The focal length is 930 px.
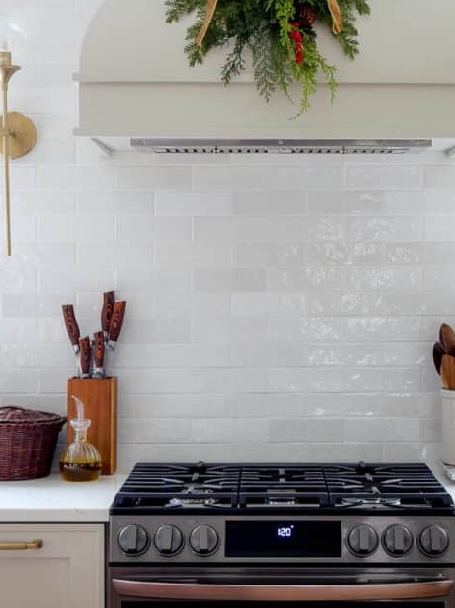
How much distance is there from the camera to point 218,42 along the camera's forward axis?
2.56 m

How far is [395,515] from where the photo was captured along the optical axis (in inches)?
96.4

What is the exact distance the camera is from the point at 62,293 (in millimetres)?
3137

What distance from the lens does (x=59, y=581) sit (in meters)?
2.52

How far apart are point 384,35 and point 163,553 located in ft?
5.00

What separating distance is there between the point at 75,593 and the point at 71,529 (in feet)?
0.57

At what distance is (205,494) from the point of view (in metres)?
2.59

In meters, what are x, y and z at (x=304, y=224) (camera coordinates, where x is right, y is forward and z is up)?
(0.26, 3.10, 0.26)

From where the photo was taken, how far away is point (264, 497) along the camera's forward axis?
257 cm

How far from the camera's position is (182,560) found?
8.08ft

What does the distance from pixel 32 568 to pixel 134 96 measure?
51.8 inches

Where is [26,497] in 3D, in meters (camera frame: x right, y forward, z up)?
(-0.57, 2.66, -0.55)

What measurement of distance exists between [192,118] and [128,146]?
0.33 metres

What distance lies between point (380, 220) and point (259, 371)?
25.4 inches

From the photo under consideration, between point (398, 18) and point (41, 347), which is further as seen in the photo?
point (41, 347)

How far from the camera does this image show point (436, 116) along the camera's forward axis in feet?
8.38

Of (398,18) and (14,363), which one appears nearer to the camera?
(398,18)

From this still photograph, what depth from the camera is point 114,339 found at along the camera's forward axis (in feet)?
10.0

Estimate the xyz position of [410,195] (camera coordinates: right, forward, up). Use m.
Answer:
(0.61, 3.09, 0.36)

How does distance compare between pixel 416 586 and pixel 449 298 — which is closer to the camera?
pixel 416 586

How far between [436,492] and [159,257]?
3.92ft
